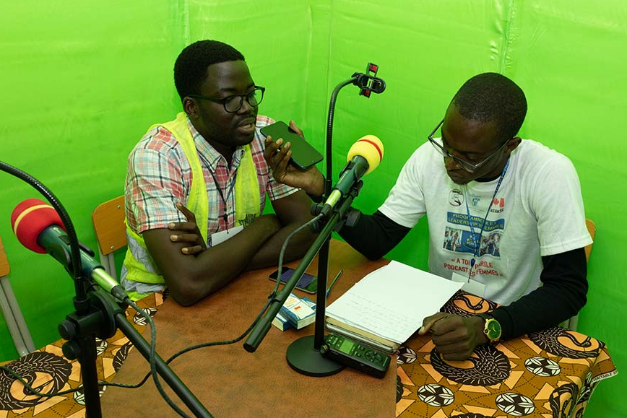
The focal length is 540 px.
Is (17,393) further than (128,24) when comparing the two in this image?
No

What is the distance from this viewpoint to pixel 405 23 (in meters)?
2.51

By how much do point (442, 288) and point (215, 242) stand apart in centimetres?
77

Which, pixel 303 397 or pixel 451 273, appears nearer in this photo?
pixel 303 397

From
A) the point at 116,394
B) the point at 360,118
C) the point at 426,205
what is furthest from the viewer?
the point at 360,118

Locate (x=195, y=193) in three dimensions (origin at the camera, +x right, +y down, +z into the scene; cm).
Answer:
(-43, -5, 195)

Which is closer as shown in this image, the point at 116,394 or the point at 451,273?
the point at 116,394

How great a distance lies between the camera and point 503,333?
1506 millimetres

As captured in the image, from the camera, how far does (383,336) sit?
4.74 feet

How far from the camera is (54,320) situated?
2.37 metres

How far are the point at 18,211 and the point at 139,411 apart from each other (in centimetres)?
54

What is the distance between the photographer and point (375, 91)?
140 cm

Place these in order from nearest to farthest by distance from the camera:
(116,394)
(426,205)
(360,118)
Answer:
(116,394) → (426,205) → (360,118)

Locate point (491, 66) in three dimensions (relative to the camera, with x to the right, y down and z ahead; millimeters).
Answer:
(762, -609, 2309)

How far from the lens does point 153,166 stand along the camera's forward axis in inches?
71.7

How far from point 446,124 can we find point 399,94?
97cm

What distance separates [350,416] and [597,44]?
65.6 inches

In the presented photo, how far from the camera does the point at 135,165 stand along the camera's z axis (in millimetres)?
1834

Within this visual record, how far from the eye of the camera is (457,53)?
2.38 meters

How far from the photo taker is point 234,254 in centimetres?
174

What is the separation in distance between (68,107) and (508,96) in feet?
5.43

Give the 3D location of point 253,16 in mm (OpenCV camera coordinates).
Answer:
(-298, -960, 2701)

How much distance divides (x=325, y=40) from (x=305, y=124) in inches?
19.2
